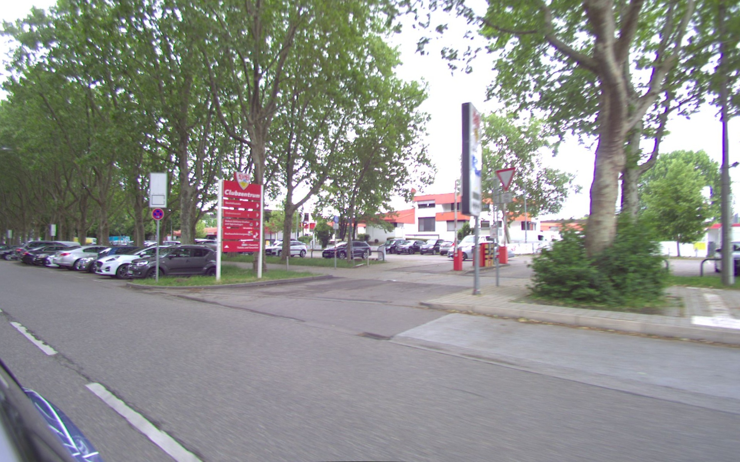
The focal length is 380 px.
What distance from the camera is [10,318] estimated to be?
738cm

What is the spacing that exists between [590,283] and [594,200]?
1.93 meters

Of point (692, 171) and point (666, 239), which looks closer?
point (666, 239)

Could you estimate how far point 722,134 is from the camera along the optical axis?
41.8 ft

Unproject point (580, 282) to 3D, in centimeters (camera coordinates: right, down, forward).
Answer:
(482, 115, 858)

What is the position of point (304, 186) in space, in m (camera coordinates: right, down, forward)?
(-4.85, -3.42, 31.14)

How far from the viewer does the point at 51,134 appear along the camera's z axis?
28.9 meters

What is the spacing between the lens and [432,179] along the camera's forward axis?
24221mm

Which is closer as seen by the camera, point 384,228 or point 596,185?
point 596,185

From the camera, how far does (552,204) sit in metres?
36.5

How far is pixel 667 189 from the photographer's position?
48.6 ft

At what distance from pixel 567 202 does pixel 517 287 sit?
28.0 meters

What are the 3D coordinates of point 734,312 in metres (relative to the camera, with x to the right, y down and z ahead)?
(7.02, 1.52, 7.30)

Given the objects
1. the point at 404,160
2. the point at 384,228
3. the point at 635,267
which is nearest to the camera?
the point at 635,267

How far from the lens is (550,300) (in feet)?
29.6

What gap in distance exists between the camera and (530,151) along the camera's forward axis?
3410 centimetres

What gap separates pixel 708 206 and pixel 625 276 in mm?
27558

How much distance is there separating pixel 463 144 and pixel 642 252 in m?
4.76

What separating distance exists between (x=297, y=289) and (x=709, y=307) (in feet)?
34.6

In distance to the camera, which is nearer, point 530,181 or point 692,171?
point 692,171

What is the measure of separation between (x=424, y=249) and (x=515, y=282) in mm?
23478

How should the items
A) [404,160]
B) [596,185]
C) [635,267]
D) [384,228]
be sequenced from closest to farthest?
[635,267]
[596,185]
[404,160]
[384,228]

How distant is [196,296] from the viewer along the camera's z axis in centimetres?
1150
